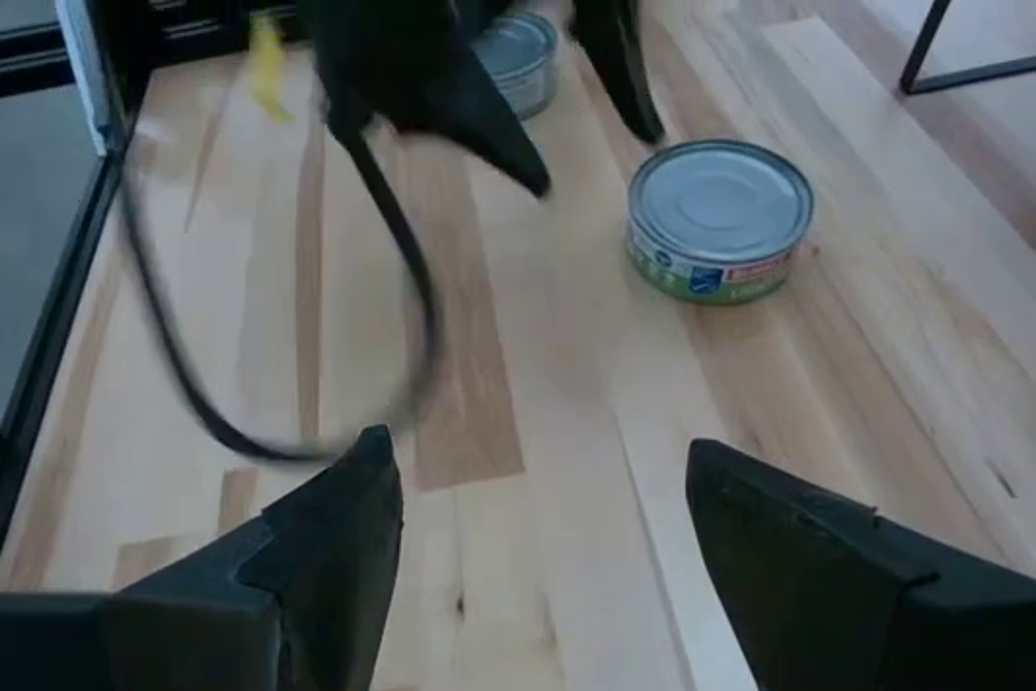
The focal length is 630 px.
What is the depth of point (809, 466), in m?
0.255
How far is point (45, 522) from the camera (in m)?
0.281
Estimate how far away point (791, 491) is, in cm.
8.2
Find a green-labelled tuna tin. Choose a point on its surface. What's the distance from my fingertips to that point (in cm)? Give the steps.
Where the fingertips would meet: pixel (555, 463), depth ≈ 10.9 cm
Green-labelled tuna tin: pixel (719, 191), depth ≈ 30.5 cm
Forward = object depth − fingertip depth = 30.5 − 10.9 = 19.6 cm
Right of the fingertips ≈ 9.9 cm
Down from the fingertips ≈ -9.8 cm
Total distance = √(forward² + right² + down²) = √(19.6² + 9.9² + (-9.8)²) = 24.0 cm
